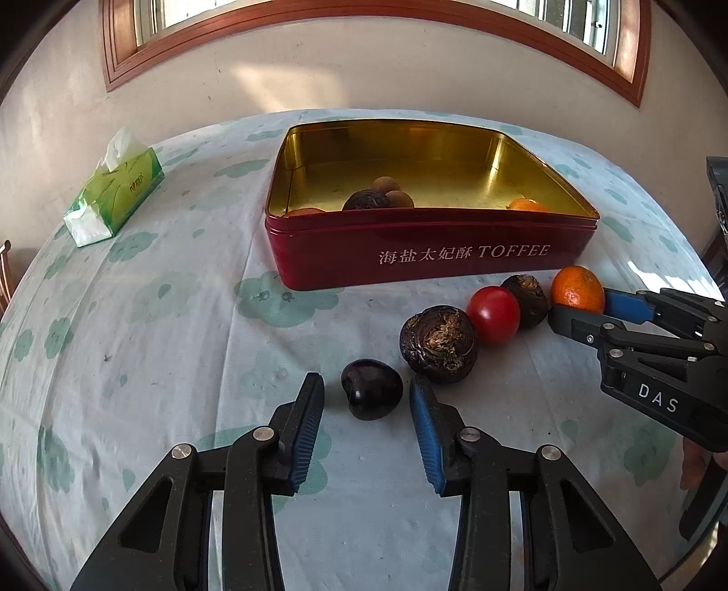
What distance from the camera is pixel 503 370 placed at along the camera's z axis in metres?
0.132

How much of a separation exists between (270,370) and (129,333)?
115mm

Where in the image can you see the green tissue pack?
(116,193)

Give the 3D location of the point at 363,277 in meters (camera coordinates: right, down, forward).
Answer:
(-0.001, -0.017, 0.162)

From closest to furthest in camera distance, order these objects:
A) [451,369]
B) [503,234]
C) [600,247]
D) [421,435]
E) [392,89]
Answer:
[421,435] < [451,369] < [503,234] < [600,247] < [392,89]

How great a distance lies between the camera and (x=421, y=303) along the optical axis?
0.160m

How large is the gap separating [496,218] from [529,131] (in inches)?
20.81

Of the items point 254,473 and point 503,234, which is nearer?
point 254,473

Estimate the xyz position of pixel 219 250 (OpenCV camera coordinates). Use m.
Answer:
(-0.111, -0.043, 0.188)

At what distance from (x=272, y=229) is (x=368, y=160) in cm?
19.1

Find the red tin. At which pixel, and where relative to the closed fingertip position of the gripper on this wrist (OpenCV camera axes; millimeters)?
[427, 259], offset (36, -63, 27)

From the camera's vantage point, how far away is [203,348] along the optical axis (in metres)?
0.138

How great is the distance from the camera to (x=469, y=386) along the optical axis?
0.421 ft

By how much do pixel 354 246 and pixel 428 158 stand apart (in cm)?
20.5

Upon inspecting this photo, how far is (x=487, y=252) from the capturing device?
0.159m

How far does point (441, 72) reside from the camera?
17.49 inches

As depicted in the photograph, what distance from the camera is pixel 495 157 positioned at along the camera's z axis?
269mm

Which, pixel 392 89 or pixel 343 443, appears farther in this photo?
pixel 392 89

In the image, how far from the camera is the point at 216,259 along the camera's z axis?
182 mm
